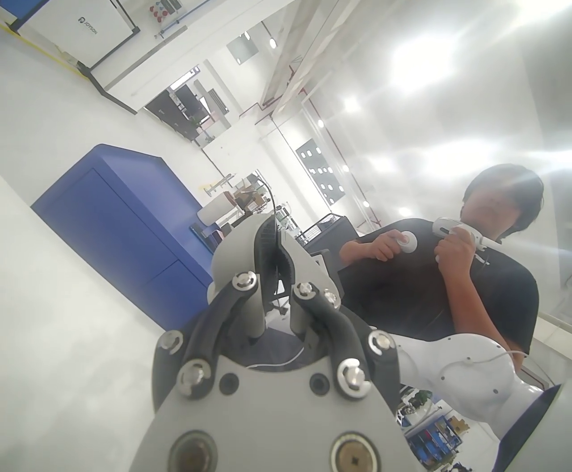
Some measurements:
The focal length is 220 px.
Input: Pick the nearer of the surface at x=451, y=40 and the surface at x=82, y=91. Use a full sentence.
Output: Looking at the surface at x=451, y=40 and the surface at x=82, y=91, what sits nearer the lens is the surface at x=82, y=91.
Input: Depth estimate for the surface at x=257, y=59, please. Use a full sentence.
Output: In this image, the depth of the surface at x=257, y=59 is roughly 5.73 metres.
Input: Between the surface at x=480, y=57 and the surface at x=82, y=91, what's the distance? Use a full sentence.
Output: The segment joining the surface at x=480, y=57 and the surface at x=82, y=91 has a length of 6.19 metres.
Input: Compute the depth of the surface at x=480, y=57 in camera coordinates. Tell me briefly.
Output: The surface at x=480, y=57 sits 3.11 metres from the camera.
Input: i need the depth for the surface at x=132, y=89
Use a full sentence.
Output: The range from the camera to the surface at x=132, y=89 is 3.63 metres.
